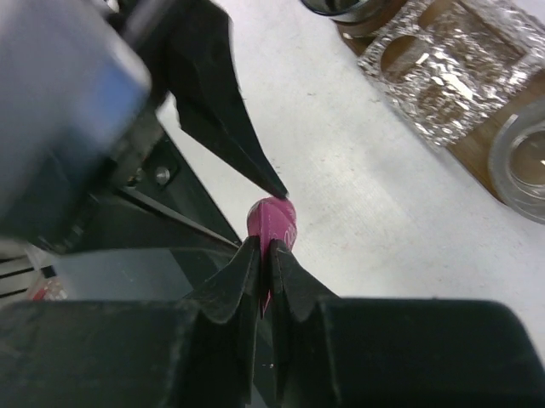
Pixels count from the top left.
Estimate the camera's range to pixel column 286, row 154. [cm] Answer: 44.2 cm
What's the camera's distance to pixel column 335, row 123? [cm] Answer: 40.2 cm
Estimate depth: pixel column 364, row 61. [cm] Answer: 27.5 cm
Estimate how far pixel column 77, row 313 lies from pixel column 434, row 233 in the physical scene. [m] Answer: 0.384 m
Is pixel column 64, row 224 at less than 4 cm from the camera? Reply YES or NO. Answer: NO
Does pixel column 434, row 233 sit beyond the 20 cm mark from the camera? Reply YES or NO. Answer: YES
